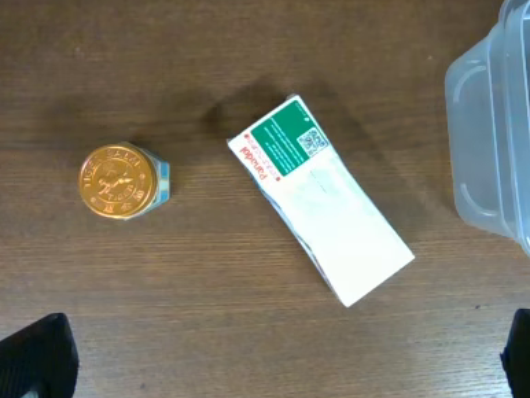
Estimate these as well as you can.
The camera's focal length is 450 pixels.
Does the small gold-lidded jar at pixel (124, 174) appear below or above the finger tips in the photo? above
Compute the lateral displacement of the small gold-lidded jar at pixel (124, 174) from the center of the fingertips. 8.9 cm left
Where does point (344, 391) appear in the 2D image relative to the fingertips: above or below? below
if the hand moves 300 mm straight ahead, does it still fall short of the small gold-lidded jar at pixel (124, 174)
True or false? false
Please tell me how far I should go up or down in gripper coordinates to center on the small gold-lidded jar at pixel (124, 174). 2.9 cm down
